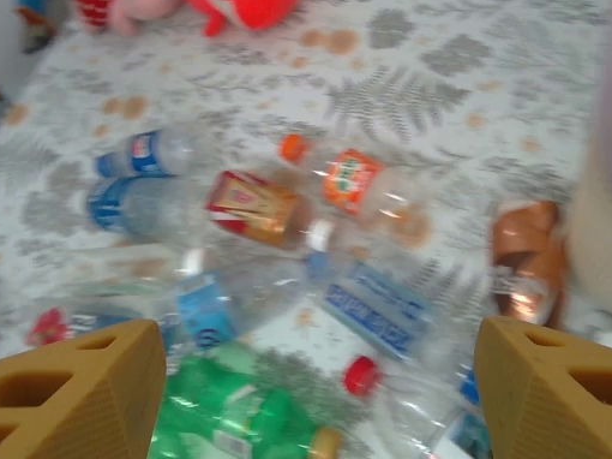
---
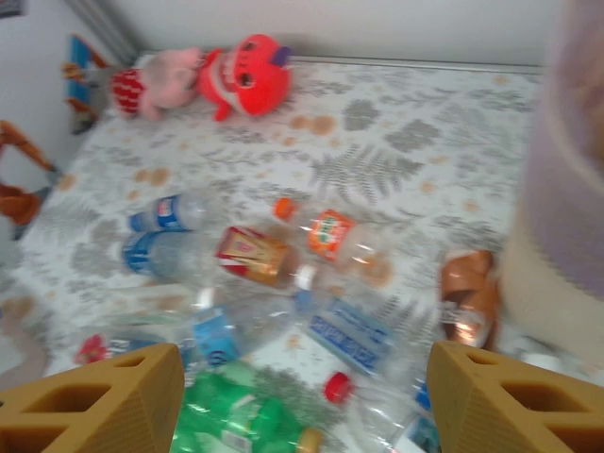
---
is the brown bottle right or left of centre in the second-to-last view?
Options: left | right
right
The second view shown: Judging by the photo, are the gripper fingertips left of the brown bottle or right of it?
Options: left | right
left
